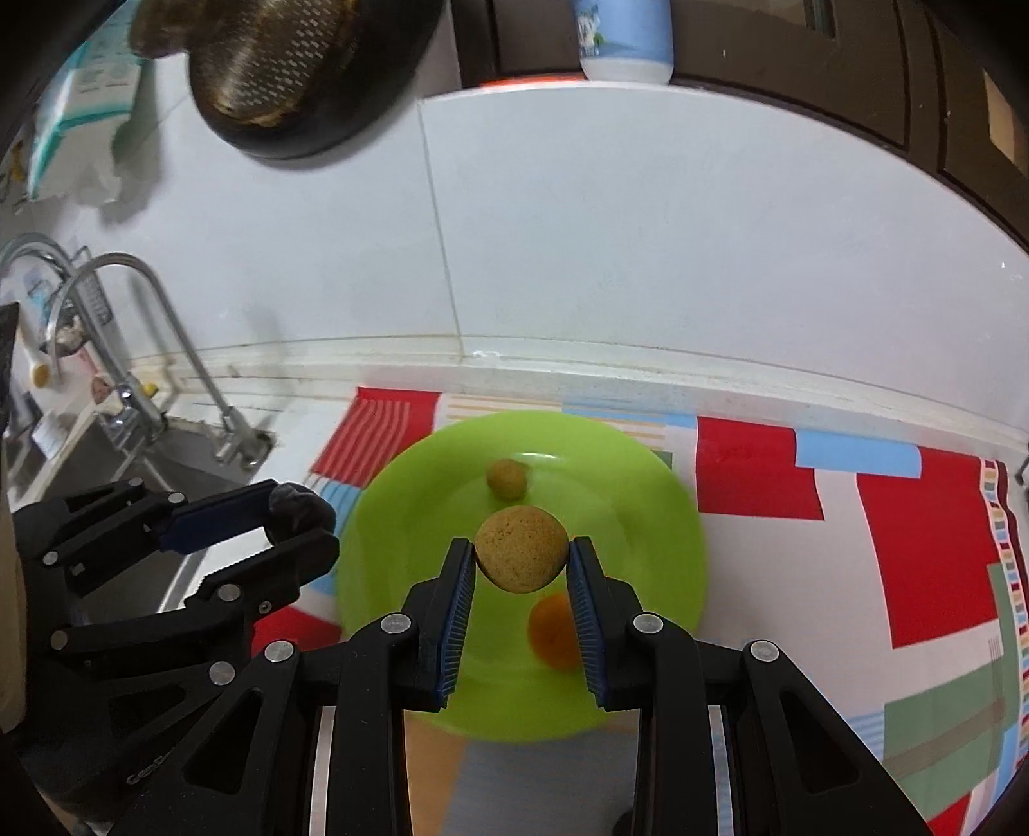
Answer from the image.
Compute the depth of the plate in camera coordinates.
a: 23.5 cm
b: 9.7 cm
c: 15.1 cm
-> a: 23.5 cm
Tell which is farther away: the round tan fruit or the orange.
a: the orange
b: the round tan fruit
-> a: the orange
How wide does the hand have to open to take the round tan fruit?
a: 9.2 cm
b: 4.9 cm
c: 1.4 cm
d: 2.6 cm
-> d: 2.6 cm
